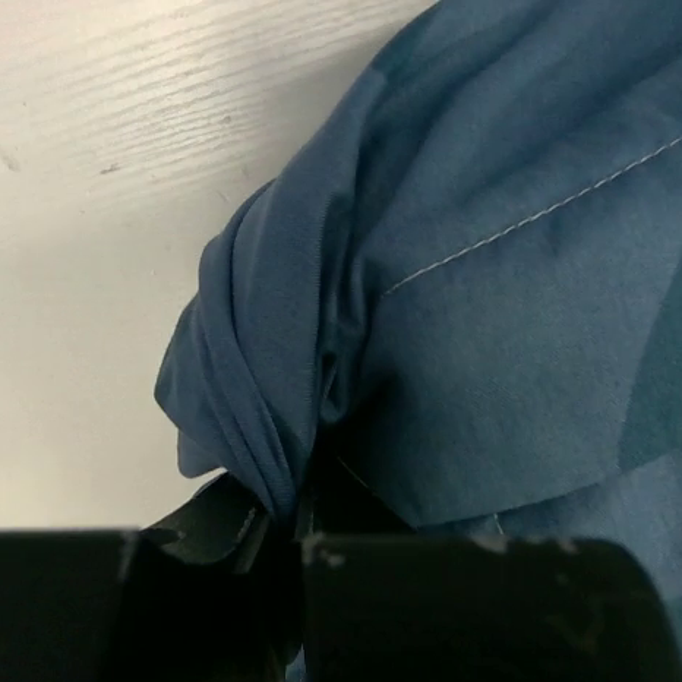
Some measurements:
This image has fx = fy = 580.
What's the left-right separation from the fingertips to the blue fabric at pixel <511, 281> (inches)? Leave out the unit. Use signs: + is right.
+2.4

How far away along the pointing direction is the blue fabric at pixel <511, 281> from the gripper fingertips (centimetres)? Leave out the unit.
4.3

